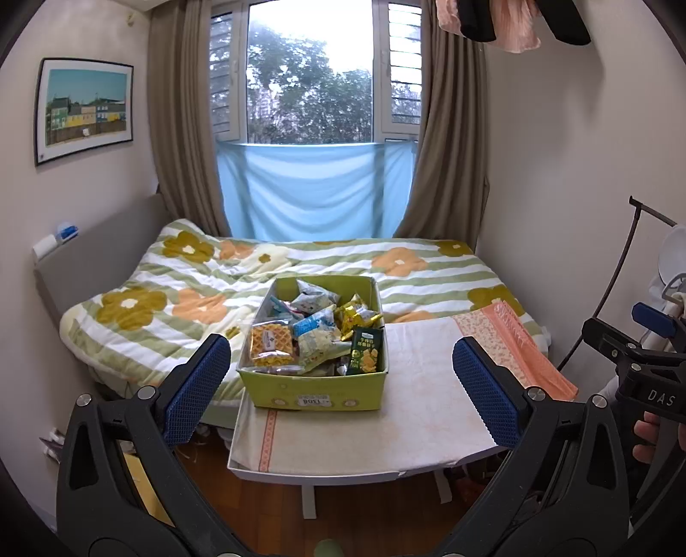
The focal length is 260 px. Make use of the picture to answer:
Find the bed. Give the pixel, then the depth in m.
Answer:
(428, 266), 1.343 m

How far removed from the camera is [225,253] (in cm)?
141.8

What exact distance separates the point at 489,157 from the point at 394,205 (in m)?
0.759

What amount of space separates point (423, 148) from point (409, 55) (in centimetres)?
83.4

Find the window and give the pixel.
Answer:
[309, 72]

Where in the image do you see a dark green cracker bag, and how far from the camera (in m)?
(365, 351), 0.442 m

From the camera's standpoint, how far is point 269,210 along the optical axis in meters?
1.751

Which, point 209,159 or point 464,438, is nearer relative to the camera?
point 464,438

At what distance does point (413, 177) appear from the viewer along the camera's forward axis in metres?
1.640

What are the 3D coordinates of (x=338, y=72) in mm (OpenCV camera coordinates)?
(-38, -1398, 1552)

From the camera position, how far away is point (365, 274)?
1.308 metres

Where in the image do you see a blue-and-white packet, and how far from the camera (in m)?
[313,323], 0.487 m

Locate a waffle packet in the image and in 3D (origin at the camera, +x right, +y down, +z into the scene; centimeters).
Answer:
(272,345), at (-12.8, 14.3, 44.6)

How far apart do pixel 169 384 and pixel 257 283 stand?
3.987 ft

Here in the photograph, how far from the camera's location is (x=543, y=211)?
1.000 meters

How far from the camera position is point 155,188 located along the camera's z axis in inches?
58.73

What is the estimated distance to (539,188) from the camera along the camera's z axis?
1.014 metres

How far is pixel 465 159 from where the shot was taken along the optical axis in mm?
1532

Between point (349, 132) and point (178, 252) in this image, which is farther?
point (349, 132)

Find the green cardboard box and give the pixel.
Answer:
[317,390]

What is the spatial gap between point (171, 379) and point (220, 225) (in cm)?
184.8

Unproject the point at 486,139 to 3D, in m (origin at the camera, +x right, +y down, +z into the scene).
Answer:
(0.961, -0.846, 1.449)

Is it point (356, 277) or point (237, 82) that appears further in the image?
point (237, 82)
